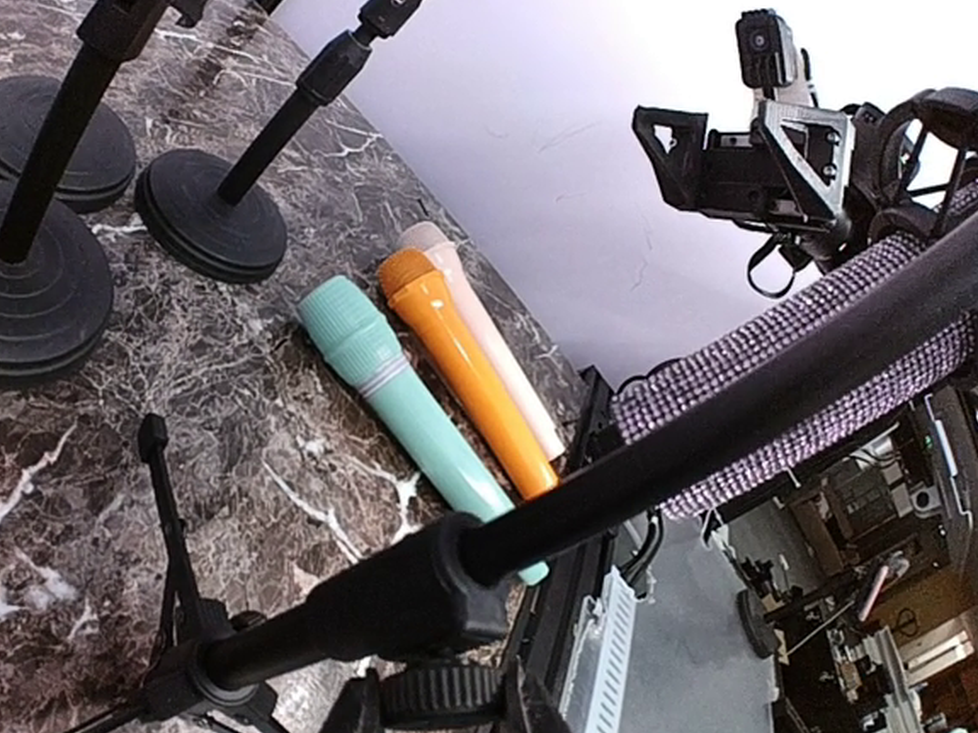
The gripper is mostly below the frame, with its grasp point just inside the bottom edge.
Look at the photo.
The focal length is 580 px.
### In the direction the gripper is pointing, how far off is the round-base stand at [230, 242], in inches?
10.6in

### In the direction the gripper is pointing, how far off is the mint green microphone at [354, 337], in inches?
10.1in

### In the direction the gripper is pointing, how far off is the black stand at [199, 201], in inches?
10.7in

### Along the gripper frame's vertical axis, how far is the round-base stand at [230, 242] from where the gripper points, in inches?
up: 1.4in

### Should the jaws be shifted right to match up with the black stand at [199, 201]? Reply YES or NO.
NO

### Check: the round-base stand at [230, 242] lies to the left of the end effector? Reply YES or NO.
YES

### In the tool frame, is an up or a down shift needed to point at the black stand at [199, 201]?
up

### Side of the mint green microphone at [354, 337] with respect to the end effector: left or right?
left

